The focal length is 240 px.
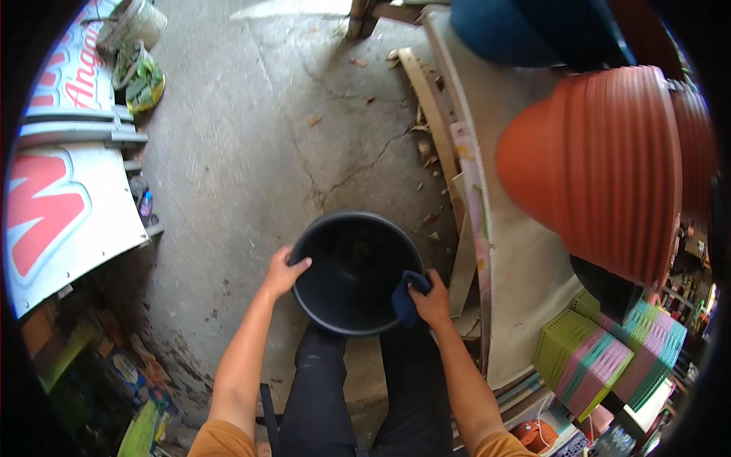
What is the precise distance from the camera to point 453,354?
37.4 centimetres

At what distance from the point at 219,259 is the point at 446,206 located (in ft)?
3.210

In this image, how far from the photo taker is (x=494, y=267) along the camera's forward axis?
47.9 centimetres

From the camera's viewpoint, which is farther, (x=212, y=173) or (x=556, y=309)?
(x=212, y=173)

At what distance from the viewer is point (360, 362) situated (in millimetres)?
1043

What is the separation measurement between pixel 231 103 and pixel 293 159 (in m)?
0.360

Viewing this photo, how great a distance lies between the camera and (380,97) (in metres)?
0.767

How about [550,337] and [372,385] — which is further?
[372,385]

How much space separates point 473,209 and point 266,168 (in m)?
0.700

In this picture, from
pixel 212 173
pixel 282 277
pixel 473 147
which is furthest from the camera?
pixel 212 173

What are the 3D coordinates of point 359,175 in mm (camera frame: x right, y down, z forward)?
(-26, -202, 841)

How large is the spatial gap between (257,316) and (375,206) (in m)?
0.583

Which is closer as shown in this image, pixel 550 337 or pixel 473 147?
pixel 473 147

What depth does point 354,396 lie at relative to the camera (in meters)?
1.152

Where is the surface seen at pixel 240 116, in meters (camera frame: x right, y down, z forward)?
(-0.480, -0.434, 0.715)

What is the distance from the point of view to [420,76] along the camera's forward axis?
719mm

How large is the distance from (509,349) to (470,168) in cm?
59.2

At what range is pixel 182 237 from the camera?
2.587 ft

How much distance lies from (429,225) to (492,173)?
538mm

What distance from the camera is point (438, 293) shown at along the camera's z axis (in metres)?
0.454

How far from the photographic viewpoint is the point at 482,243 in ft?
1.585

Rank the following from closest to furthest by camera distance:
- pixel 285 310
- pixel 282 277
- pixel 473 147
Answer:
pixel 473 147, pixel 282 277, pixel 285 310

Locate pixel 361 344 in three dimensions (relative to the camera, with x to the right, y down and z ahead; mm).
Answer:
(-26, 539, 1025)
